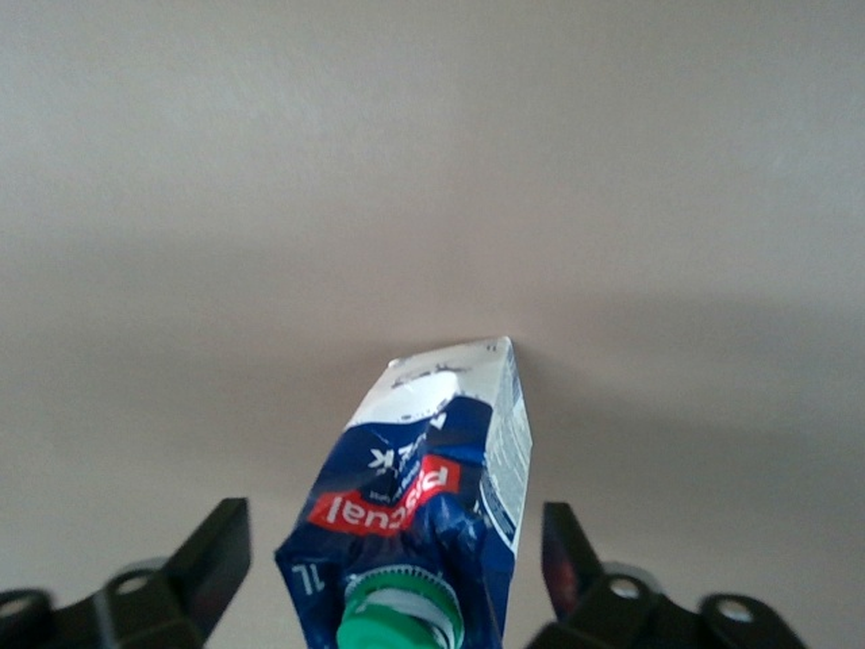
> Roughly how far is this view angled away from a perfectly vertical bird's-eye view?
~16°
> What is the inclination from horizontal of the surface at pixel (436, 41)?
~0°
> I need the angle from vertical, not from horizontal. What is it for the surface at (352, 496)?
~1°
